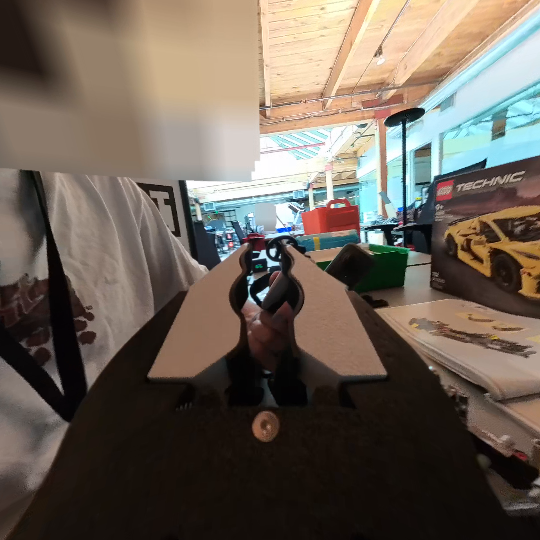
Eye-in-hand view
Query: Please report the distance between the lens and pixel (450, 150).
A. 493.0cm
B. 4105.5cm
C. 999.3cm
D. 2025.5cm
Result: A. 493.0cm
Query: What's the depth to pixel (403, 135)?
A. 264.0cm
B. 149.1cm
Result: A. 264.0cm
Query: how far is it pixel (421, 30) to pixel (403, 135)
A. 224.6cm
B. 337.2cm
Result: A. 224.6cm
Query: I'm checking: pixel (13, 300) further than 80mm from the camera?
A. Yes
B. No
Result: A. Yes
